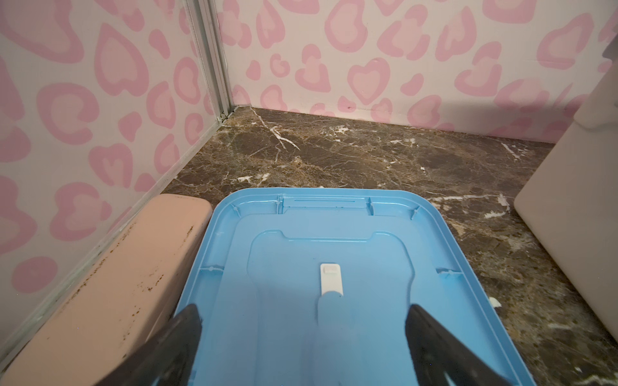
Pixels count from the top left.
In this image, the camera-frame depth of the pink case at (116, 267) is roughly 17.8 cm.
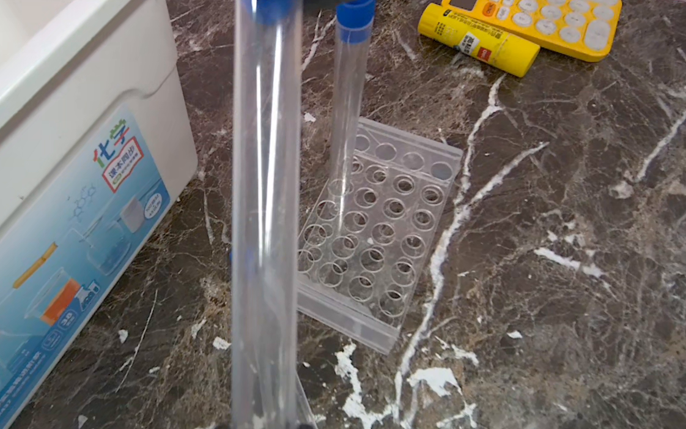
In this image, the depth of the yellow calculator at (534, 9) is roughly 40.4 cm.
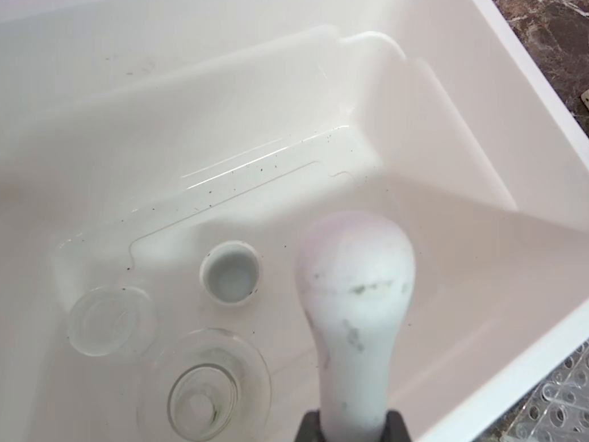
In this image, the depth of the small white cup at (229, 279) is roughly 28.6 cm.
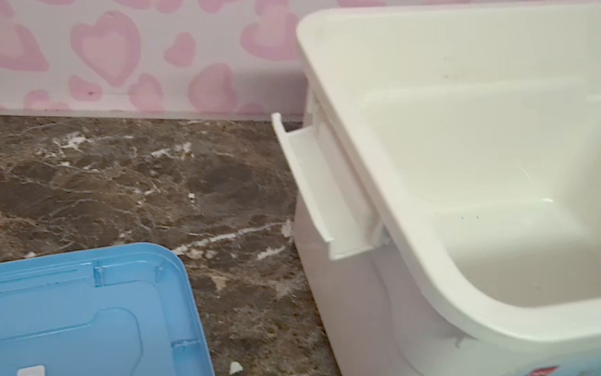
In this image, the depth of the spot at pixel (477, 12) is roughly 36.4 cm.
